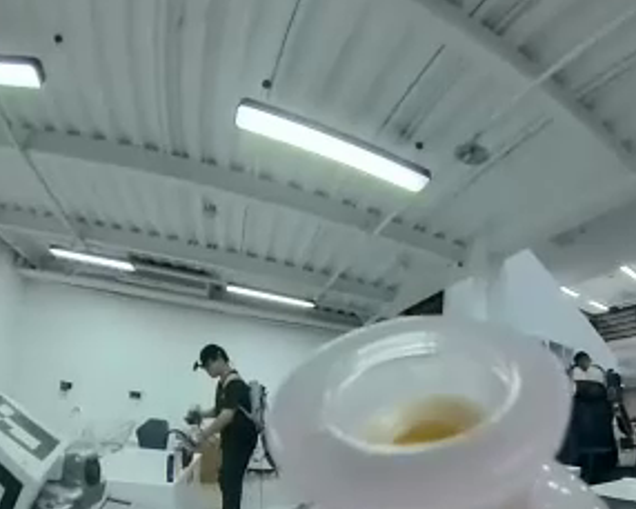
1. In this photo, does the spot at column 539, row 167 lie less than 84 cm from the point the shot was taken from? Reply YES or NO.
NO
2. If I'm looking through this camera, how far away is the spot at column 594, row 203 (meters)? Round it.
1.82 m
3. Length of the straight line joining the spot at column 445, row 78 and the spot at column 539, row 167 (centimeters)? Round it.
94 cm
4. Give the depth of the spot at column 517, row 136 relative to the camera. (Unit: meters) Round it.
1.91 m
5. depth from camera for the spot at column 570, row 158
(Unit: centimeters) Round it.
186 cm
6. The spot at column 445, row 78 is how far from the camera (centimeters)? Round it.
176 cm
